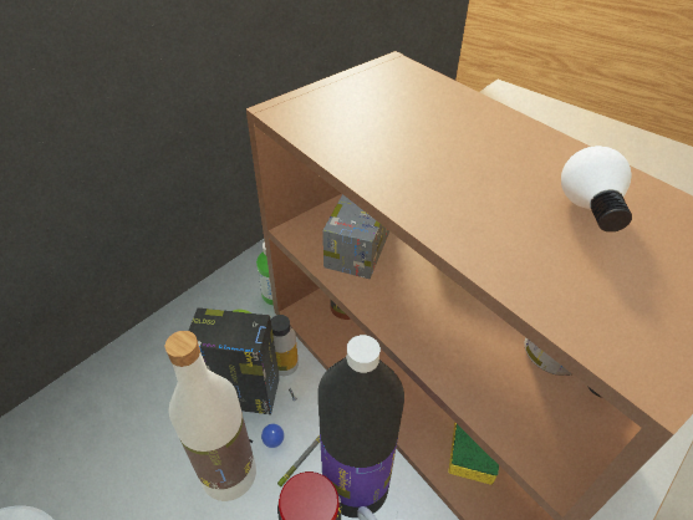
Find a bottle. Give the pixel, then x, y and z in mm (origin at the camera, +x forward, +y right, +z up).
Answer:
(209, 422), at (542, -145, -170)

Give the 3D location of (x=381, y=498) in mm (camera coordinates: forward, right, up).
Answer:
(651, 42, -294)

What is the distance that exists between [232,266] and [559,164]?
2.029 feet

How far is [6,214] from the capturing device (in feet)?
2.450

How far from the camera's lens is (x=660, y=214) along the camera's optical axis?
0.490 m

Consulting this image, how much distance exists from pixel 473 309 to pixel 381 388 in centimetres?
20.7

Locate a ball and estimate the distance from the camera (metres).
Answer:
(273, 436), 0.710 metres

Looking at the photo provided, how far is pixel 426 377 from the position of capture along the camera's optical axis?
0.582 meters

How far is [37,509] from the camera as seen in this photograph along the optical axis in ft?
2.134

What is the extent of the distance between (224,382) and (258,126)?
0.981 feet

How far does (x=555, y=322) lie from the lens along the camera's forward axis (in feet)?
1.321

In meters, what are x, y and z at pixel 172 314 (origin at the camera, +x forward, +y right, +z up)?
(0.892, -0.304, -0.094)

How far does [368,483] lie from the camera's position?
1.939 ft

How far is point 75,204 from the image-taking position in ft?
2.706

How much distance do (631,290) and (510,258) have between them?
3.64 inches

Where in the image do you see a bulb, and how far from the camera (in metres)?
(600, 185), 0.453 metres

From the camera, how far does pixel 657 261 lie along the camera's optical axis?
17.66 inches
